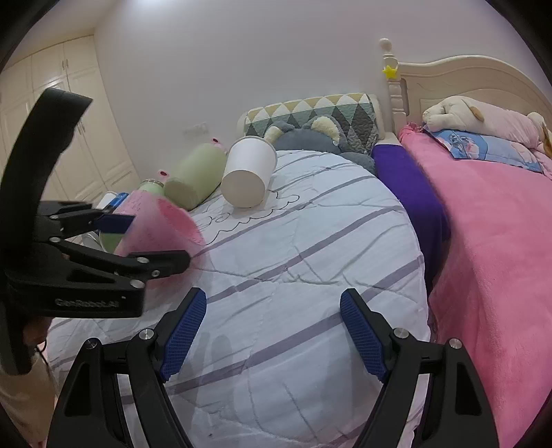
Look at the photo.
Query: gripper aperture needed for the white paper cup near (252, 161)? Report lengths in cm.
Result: ~5.4 centimeters
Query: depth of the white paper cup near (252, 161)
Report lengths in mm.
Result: ~233 millimeters
